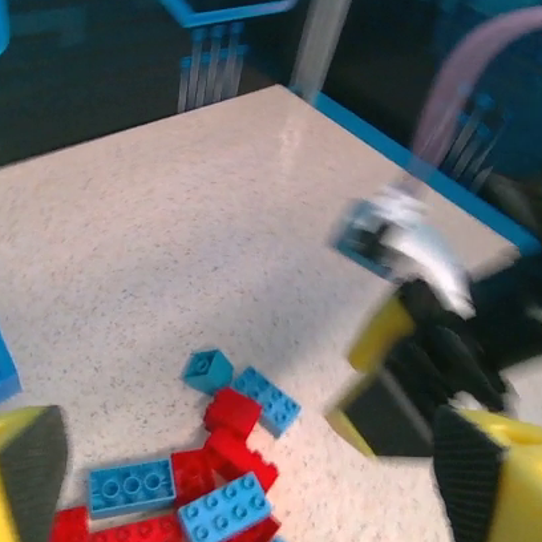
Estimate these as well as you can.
[request] How wide does the blue brick near (x=233, y=508) measure in millimeters?
[reply] About 33 millimeters.
[request] Give your best guess for how wide the teal square brick near (x=209, y=372) is. Measure in millimeters.
[reply] Around 46 millimeters across.
[request] How long do you think the blue brick near (x=233, y=508) is in millimeters?
[reply] It's 64 millimeters long.
[request] Which is closer: the blue brick near (x=233, y=508), the teal square brick near (x=209, y=372)?
[reply] The blue brick is nearer.
